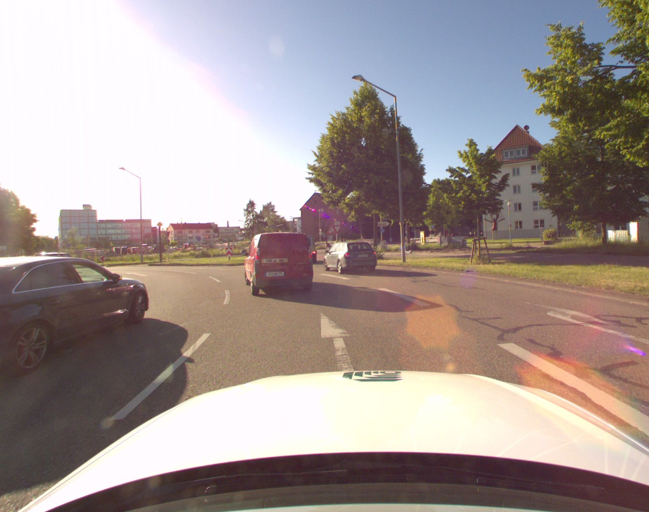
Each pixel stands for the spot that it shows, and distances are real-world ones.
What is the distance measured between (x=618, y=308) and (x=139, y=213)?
149 feet

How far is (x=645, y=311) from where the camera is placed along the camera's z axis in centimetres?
598

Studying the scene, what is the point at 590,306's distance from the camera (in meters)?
6.57

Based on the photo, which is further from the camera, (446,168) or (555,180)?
(555,180)

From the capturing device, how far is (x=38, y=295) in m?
5.10

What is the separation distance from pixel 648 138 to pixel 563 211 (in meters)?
13.1

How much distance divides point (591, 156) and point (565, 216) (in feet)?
13.6

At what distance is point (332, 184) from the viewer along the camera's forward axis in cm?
2293

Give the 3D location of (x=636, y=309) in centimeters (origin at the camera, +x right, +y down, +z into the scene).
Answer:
(589, 101, 613)

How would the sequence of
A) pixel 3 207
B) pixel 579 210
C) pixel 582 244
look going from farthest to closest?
pixel 3 207 → pixel 582 244 → pixel 579 210

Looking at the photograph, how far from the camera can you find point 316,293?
34.0ft

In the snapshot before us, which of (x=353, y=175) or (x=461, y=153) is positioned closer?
(x=461, y=153)

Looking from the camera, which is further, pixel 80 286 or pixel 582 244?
pixel 582 244

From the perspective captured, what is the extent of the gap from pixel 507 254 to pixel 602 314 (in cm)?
1522

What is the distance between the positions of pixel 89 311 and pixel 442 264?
532 inches

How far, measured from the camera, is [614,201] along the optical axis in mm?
17189

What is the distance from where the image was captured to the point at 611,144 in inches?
333

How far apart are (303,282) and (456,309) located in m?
4.38

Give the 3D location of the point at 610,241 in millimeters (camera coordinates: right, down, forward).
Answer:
(16117, -793, 18253)

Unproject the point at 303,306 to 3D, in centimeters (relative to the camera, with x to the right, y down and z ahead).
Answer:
(-42, 113, 832)

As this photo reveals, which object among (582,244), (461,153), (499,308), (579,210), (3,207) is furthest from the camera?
(3,207)

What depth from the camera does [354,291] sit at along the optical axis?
10171 mm

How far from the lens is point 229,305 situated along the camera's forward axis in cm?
908
